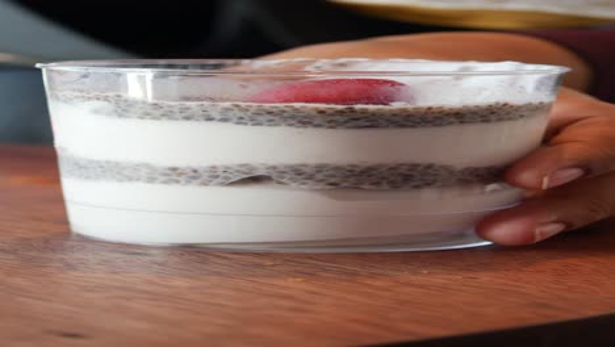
Looking at this photo, is the red strawberry slice at column 335, row 92 or the rim of glass bowl at column 237, row 62 farther from where the picture was taken? Tell me briefly.
Answer: Looks like the rim of glass bowl.
Quick one: depth of the clear glass dish at column 295, row 150 in centimetres? Answer in a sentence.
Answer: The clear glass dish at column 295, row 150 sits about 28.2 centimeters away.
How far from the camera would you say the base of glass bowl at column 276, row 238 is in centimetres? Tell me briefly.
Answer: About 29.0 centimeters.
Camera distance of the spot at pixel column 137, row 153 in centimetres? Tell me briefly.
Answer: Maybe 29.1 centimeters.
